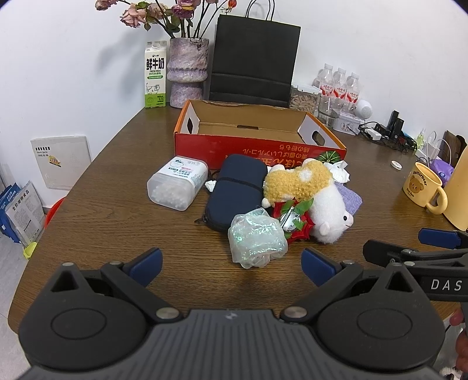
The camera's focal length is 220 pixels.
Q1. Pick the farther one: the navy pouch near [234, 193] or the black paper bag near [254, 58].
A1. The black paper bag.

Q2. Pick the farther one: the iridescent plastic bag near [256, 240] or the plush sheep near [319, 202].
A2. The plush sheep.

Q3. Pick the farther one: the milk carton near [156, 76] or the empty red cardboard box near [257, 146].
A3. The milk carton.

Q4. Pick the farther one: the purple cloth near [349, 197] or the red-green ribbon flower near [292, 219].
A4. The purple cloth.

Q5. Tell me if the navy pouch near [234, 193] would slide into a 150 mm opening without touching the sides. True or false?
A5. True.

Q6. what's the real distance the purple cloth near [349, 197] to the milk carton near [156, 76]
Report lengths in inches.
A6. I get 25.7 in.

